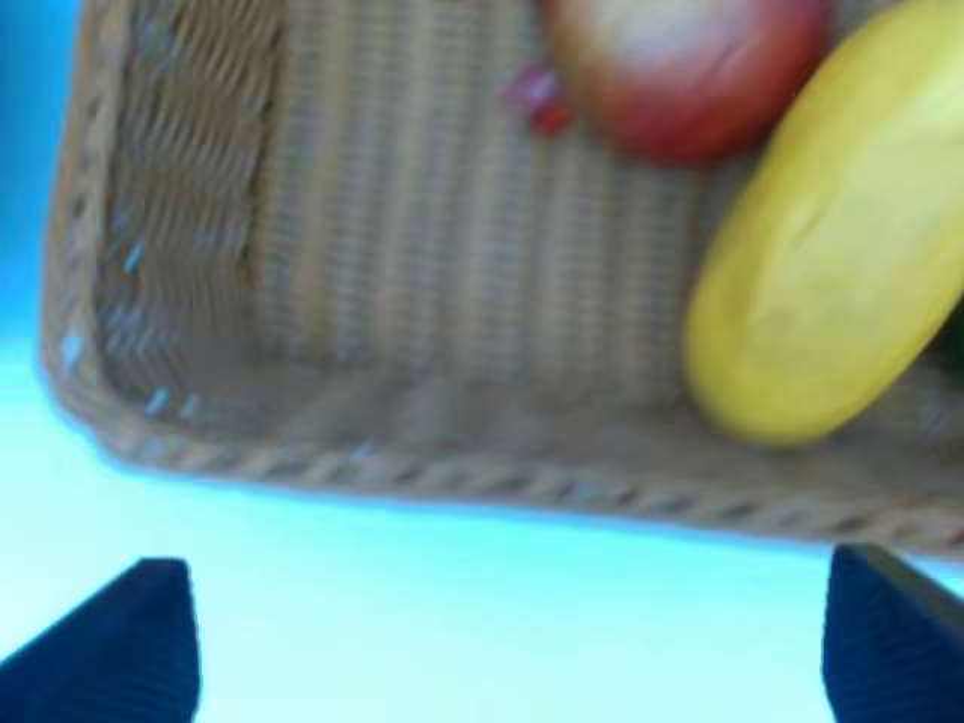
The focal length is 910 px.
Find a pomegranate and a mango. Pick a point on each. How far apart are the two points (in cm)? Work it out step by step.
Pomegranate: at (687, 77), depth ≈ 24.3 cm
Mango: at (830, 258), depth ≈ 22.2 cm
Gap across the image ≈ 5.8 cm
Depth gap = 24.3 − 22.2 = 2.1 cm
Total distance = √(gap across the image² + depth gap²) = √(5.8² + 2.1²) = 6.2 cm
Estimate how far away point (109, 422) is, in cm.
22.2
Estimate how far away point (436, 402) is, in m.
0.26
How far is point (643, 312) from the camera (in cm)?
28.4
